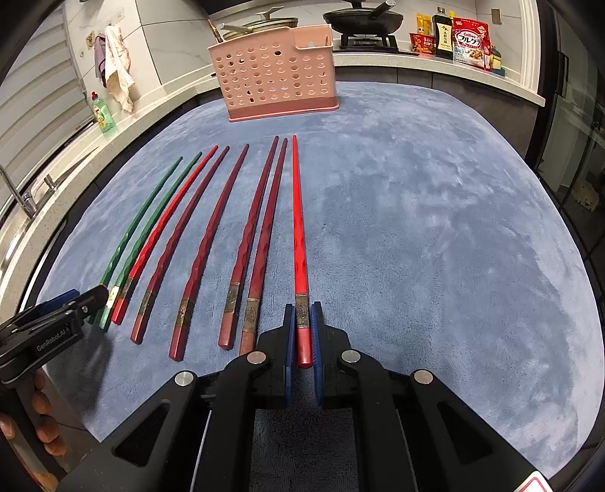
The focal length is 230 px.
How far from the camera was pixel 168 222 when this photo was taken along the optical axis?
7.53 inches

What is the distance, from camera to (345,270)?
13.7cm

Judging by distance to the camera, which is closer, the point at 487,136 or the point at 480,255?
the point at 480,255

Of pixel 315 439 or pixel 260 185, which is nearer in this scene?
pixel 315 439

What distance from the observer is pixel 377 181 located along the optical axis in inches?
7.16

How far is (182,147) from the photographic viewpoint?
306 mm

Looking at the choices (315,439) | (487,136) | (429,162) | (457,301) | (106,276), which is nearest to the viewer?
(315,439)

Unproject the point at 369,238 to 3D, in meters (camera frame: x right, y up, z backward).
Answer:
(0.043, 0.010, -0.148)

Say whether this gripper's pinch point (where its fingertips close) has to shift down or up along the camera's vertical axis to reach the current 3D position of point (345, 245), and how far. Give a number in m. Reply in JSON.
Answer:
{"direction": "up", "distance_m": 0.042}

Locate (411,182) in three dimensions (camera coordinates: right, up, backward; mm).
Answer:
(90, 61, -177)

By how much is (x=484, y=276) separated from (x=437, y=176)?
105 millimetres

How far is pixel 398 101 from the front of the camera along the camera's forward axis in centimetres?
31.8

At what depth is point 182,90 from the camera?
58.0 cm

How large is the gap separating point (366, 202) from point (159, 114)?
653mm

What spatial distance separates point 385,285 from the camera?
0.127 meters

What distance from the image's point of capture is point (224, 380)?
0.202ft

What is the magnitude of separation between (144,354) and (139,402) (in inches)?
1.35

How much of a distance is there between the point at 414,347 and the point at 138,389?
0.165 m

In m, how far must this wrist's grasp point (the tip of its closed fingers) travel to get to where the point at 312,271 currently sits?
0.028

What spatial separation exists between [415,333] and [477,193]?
14.5cm

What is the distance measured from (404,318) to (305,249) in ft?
0.244

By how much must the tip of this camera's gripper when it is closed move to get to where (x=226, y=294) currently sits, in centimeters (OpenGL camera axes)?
(-4.9, 1.2, -0.9)

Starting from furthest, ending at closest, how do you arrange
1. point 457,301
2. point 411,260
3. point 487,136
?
point 487,136 → point 411,260 → point 457,301

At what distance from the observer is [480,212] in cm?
14.8

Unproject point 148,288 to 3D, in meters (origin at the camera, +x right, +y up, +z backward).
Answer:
(-0.113, -0.025, -0.142)

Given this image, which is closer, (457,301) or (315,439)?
(315,439)

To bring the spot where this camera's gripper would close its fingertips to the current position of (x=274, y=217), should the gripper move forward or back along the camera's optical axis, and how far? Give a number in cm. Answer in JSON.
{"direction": "forward", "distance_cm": 4.3}
